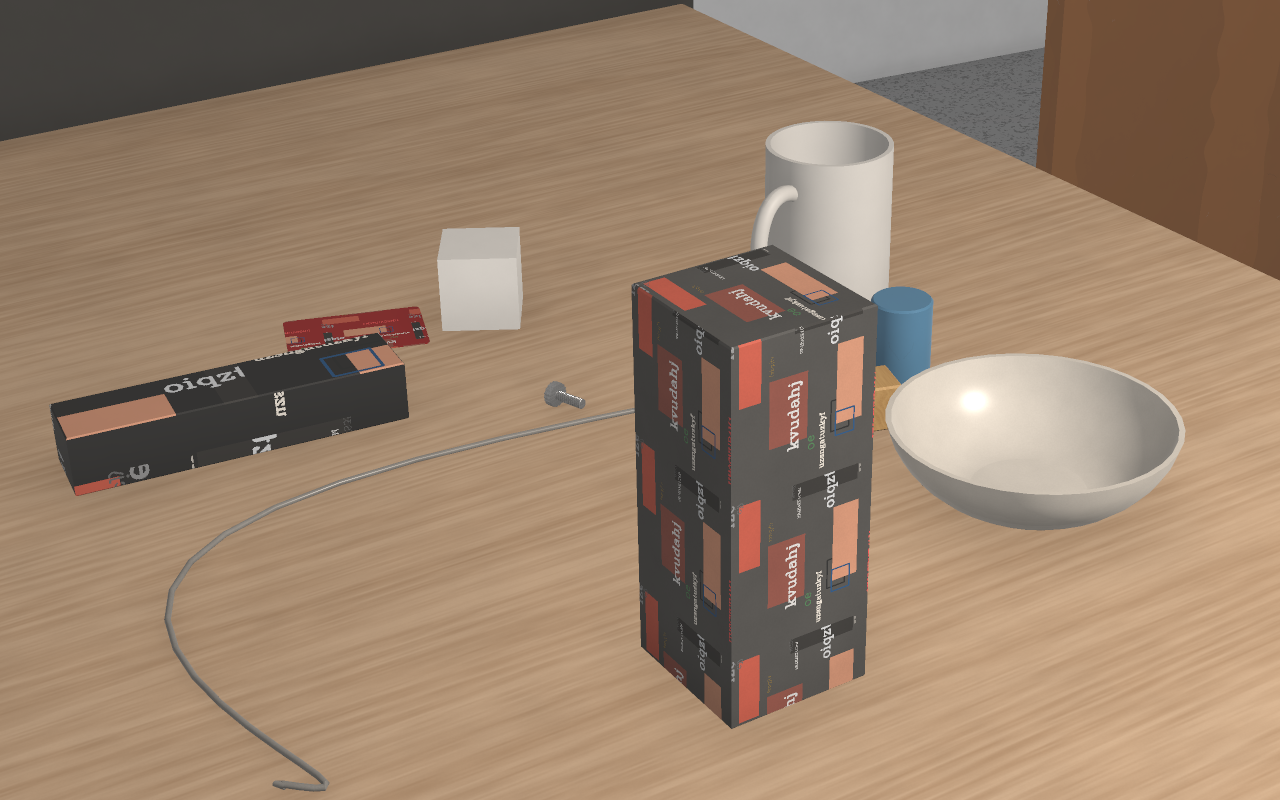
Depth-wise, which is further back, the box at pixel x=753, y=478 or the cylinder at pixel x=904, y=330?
cylinder

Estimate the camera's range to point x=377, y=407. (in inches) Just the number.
45.5

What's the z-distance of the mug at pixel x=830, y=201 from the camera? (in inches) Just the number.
48.2

